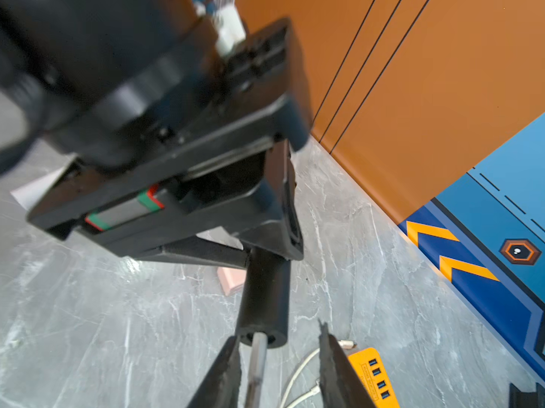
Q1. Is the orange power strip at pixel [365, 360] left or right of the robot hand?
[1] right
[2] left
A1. 1

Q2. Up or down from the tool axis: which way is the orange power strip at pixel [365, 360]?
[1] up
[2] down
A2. 2

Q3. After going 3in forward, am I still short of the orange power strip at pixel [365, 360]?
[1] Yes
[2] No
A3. 1

